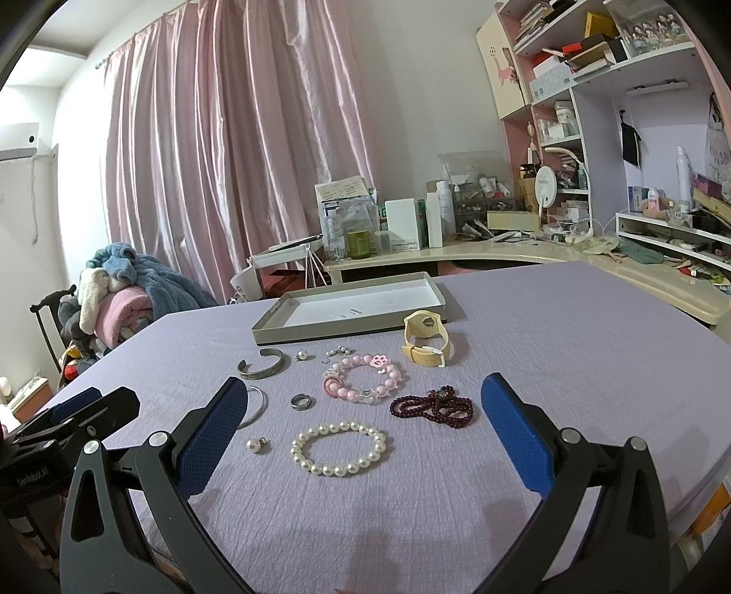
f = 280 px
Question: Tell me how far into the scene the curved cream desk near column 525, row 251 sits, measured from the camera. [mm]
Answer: 769 mm

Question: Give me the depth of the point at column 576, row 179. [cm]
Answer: 75.3 cm

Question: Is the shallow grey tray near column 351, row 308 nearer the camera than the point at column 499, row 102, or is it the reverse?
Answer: the shallow grey tray near column 351, row 308

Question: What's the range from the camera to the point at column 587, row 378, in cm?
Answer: 20.9 cm

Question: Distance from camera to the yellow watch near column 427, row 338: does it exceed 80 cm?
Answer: no

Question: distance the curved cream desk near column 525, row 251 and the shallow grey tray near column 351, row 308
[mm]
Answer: 608 mm

